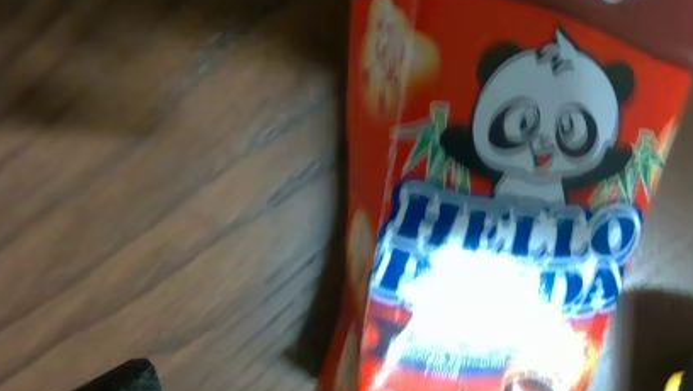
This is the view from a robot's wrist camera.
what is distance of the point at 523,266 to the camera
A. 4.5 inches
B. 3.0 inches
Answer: A
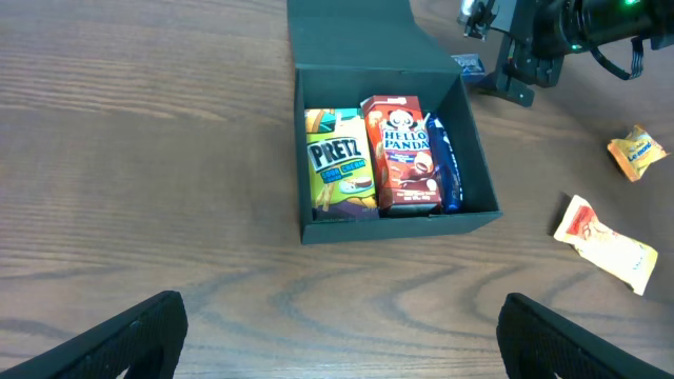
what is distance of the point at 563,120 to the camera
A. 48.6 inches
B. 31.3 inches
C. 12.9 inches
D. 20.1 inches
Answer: D
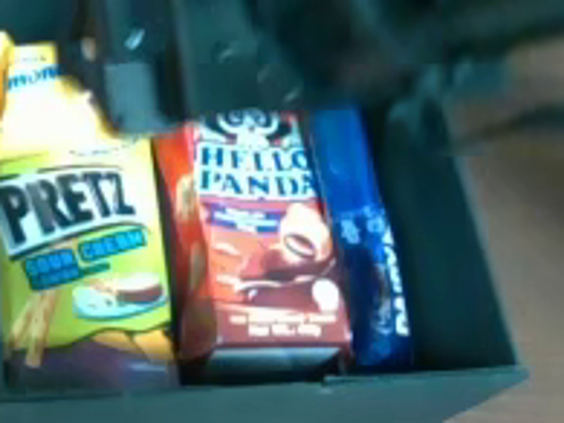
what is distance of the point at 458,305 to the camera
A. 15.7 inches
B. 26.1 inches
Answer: A
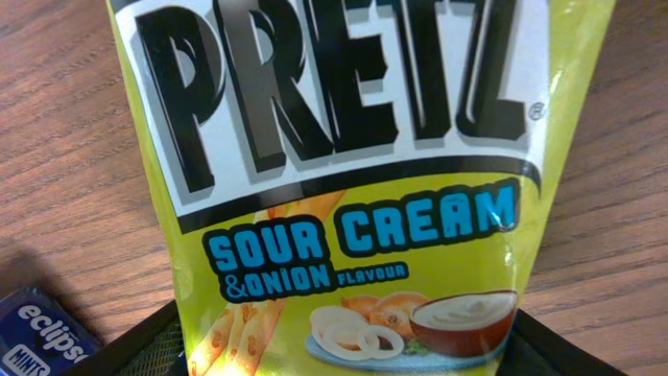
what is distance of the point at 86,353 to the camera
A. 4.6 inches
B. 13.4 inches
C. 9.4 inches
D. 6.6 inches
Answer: A
